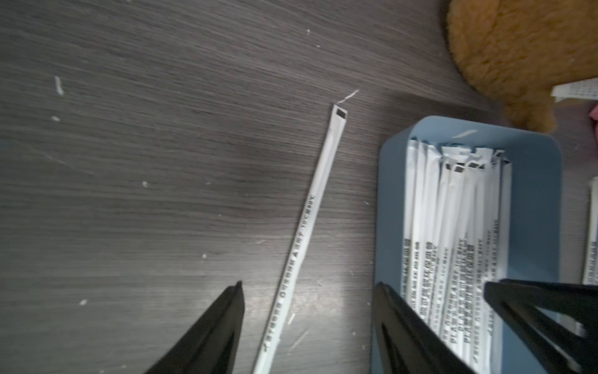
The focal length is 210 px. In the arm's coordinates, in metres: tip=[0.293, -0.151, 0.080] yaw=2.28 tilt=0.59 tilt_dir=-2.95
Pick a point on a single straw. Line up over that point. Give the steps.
Single straw: at (303, 233)
Going straight down, the gripper lands at: (275, 255)
Offset right in the image ≈ 0.022 m
Offset up in the image ≈ 0.014 m
Image right, in the arm's axes = (cos(yaw), sin(yaw)) = (cos(2.28), sin(2.28)) = (-0.651, 0.759)
Image up, in the arm's axes = (-sin(yaw), cos(yaw)) = (-0.759, -0.651)
Move = offset right · image right + offset up · image up = 0.022 · (-0.651, 0.759) + 0.014 · (-0.759, -0.651) = (-0.025, 0.008) m
New position = tip + move = (0.293, -0.151) + (-0.025, 0.008) = (0.268, -0.143) m
Distance to move = √((-0.025)² + 0.008²) = 0.026 m
Already lined up (within 0.02 m)? 0.026 ≥ 0.02, so no
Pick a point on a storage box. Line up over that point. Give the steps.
Storage box: at (533, 210)
Going straight down, the gripper lands at: (275, 255)
Offset right in the image ≈ 0.255 m
Offset up in the image ≈ 0.027 m
Image right, in the arm's axes = (cos(yaw), sin(yaw)) = (cos(2.28), sin(2.28)) = (-0.651, 0.759)
Image up, in the arm's axes = (-sin(yaw), cos(yaw)) = (-0.759, -0.651)
Move = offset right · image right + offset up · image up = 0.255 · (-0.651, 0.759) + 0.027 · (-0.759, -0.651) = (-0.186, 0.176) m
New position = tip + move = (0.293, -0.151) + (-0.186, 0.176) = (0.107, 0.025) m
Distance to move = √((-0.186)² + 0.176²) = 0.256 m
Already lined up (within 0.02 m)? 0.256 ≥ 0.02, so no
